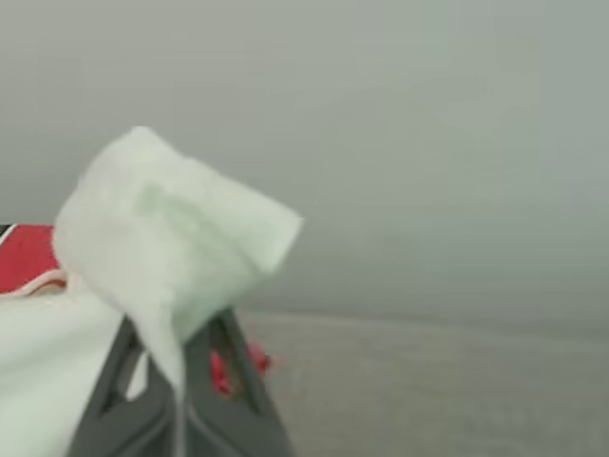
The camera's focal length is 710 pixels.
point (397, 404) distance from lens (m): 0.266
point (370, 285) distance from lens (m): 0.483
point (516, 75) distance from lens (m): 0.380
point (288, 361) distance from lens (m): 0.282
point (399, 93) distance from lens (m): 0.387
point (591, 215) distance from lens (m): 0.439
